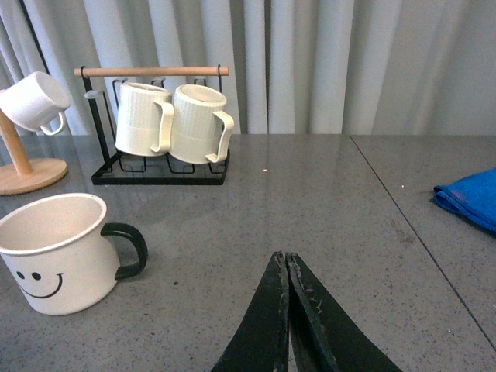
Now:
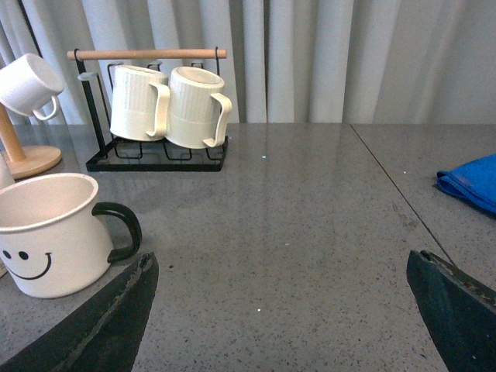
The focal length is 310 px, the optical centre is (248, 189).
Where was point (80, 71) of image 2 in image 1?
[86, 88]
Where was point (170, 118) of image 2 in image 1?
[173, 135]
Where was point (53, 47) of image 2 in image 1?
[59, 61]
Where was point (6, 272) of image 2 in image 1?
[17, 288]
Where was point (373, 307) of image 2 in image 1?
[369, 324]
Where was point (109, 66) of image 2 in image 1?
[114, 82]
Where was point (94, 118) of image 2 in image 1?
[100, 132]
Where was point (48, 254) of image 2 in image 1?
[59, 274]
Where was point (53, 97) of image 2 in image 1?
[60, 113]
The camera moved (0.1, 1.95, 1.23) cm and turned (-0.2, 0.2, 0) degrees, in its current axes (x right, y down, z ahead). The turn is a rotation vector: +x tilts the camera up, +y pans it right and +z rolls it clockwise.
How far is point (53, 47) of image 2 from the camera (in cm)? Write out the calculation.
Match in image 1: (59, 61)
Lens distortion: small
Without the rotation = (59, 61) rotated by (0.2, -0.2, 0) degrees = (57, 59)
Parallax in y = 59 - 47 = 12 px
Pixels from centre = 59 - 189 = -130 px
Depth = (focal length * move down - pixels from centre * move ahead) / parallax = (310 * 1.95 - (-130) * 1.23) / 12 = (604.5 - (-159.9)) / 12 = 764.4 / 12 = 63.7 cm
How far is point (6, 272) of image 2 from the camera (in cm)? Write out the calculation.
Match in image 1: (17, 288)
Lens distortion: small
Without the rotation = (17, 288) rotated by (0.2, -0.2, 0) degrees = (16, 287)
Parallax in y = 287 - 272 = 15 px
Pixels from centre = 287 - 189 = 98 px
Depth = (focal length * move down - pixels from centre * move ahead) / parallax = (310 * 1.95 - 98 * 1.23) / 15 = (604.5 - 120.54) / 15 = 483.96 / 15 = 32.3 cm
